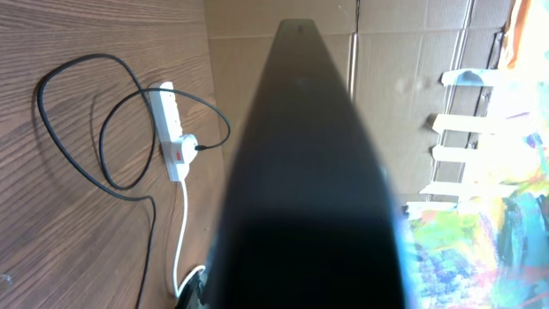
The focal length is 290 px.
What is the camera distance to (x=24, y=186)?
28.7 centimetres

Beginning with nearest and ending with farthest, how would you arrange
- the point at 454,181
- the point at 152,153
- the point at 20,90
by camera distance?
the point at 20,90
the point at 152,153
the point at 454,181

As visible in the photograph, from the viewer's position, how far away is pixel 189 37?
0.722 metres

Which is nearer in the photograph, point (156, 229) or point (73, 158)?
point (73, 158)

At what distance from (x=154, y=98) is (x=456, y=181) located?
1.000 m

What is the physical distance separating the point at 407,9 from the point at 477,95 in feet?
1.132

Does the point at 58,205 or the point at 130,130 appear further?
the point at 130,130

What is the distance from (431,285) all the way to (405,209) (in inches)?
17.06

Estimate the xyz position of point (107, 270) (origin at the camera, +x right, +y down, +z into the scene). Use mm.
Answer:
(-241, 167, 410)

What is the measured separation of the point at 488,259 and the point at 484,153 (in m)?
0.490

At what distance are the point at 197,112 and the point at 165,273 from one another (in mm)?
402

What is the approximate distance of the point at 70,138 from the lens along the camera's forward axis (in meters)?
0.347

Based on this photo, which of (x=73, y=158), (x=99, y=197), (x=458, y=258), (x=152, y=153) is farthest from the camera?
(x=458, y=258)

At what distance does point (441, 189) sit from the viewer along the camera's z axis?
1.020 metres

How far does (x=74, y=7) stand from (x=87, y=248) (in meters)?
0.306

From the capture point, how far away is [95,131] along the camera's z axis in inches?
15.40

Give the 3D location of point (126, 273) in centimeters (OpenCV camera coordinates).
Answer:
(-23.6, 18.9, 45.6)

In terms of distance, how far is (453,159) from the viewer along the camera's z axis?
3.172 feet

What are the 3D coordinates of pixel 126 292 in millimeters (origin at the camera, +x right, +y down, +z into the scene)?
(-236, 220, 455)

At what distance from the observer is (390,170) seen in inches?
39.28

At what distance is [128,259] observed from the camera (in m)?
0.461

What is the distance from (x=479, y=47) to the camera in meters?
0.814

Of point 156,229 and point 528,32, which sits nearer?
point 156,229
